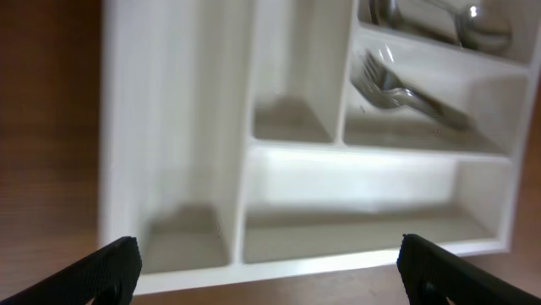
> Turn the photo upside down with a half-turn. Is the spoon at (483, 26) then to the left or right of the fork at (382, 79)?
left
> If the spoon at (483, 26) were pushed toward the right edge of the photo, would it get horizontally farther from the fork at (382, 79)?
yes
